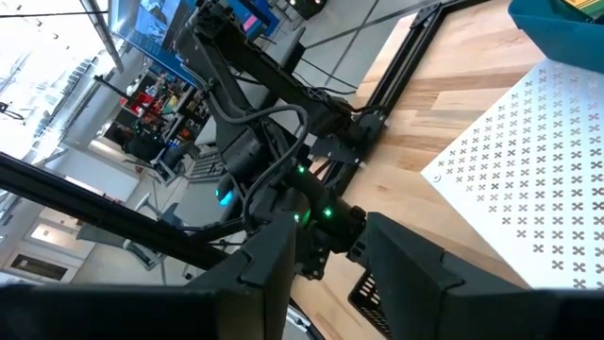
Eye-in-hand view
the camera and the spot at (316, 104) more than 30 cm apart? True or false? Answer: True
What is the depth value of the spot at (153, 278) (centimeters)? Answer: About 360.6 cm
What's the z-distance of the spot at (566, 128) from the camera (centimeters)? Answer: About 25.7 cm
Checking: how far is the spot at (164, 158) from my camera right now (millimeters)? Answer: About 3788 mm
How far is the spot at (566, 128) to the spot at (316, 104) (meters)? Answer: About 0.404 m
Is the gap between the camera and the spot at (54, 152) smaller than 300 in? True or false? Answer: True
